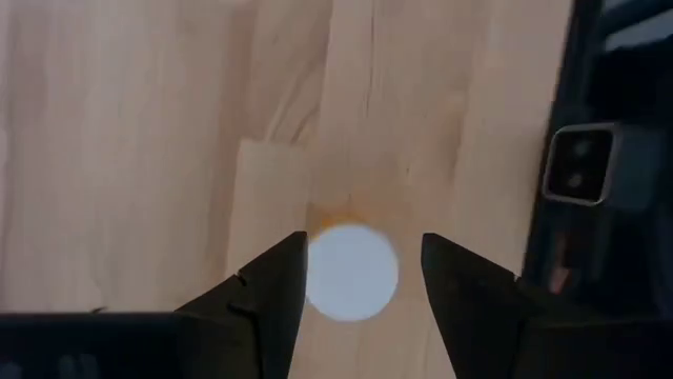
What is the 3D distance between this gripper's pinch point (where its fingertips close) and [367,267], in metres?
0.048

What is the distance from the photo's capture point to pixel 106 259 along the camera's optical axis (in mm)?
214

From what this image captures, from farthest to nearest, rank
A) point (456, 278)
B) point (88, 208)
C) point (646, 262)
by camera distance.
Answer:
point (88, 208) > point (646, 262) > point (456, 278)

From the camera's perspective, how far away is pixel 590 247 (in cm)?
19.9

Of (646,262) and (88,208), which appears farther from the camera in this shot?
(88,208)

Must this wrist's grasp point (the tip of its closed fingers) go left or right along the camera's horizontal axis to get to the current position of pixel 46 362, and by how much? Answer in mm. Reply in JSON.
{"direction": "left", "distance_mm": 41}

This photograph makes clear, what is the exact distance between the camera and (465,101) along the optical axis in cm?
22.0

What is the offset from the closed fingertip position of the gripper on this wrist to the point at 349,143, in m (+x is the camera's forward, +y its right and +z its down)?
(0.108, -0.003, -0.050)

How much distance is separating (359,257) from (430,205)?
8.9cm

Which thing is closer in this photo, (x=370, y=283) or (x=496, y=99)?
(x=370, y=283)

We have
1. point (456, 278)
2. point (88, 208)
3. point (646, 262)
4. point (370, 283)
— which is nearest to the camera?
point (456, 278)

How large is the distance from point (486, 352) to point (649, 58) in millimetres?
263

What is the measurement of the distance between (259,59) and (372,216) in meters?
0.121

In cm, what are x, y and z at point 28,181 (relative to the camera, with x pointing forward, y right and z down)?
(20.7, -19.0, -0.7)

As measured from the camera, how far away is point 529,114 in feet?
0.732

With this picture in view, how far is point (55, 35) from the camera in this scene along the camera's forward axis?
0.200 metres

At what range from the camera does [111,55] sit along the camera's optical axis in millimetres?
203

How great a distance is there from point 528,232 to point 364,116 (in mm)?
136

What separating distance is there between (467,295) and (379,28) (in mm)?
185

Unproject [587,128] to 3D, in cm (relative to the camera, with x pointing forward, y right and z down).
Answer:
(18.9, 13.9, -3.6)

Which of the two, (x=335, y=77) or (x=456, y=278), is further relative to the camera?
(x=335, y=77)

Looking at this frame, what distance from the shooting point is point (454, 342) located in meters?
0.084

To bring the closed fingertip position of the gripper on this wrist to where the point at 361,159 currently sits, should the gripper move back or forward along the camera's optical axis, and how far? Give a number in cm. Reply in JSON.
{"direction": "forward", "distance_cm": 10.9}

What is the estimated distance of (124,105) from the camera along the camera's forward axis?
0.206 metres

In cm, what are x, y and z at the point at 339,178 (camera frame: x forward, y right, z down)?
(21.9, 0.0, -0.9)

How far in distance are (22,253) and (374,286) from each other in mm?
221

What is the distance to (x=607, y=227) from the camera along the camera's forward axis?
18.8 centimetres
